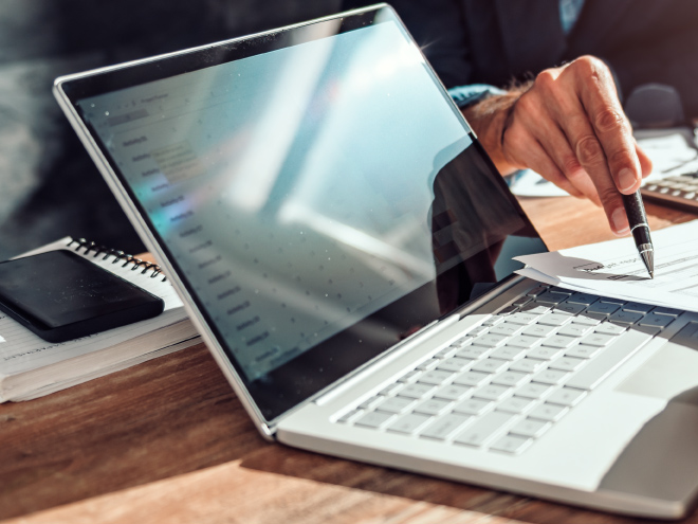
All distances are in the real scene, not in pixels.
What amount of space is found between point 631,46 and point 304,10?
936 mm

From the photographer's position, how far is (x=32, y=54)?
76.5 inches

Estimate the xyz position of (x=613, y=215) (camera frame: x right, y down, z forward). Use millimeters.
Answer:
(237, -42, 763)

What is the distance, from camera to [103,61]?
205cm

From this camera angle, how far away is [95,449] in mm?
524

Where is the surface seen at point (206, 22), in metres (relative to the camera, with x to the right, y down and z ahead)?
(-0.34, -0.58, 2.15)

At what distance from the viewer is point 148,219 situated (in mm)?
531

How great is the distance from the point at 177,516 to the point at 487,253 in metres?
0.35

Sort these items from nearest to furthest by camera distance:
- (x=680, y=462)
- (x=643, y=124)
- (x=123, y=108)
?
(x=680, y=462) → (x=123, y=108) → (x=643, y=124)

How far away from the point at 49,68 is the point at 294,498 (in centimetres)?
173

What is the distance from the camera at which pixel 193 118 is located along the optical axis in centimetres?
58

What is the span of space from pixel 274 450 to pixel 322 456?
0.10ft

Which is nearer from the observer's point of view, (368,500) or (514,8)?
(368,500)

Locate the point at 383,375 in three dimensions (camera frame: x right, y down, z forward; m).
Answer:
(0.02, 0.07, 0.55)

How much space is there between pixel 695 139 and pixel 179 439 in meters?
0.98

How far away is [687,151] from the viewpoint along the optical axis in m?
1.17

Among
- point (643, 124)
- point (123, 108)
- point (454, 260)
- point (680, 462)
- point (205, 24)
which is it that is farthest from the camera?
point (205, 24)

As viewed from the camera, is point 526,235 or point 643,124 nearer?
point 526,235

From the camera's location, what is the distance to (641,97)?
135cm

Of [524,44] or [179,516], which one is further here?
[524,44]

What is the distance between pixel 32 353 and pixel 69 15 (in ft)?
4.98

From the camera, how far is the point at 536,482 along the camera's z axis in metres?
0.41

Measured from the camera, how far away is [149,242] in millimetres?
530
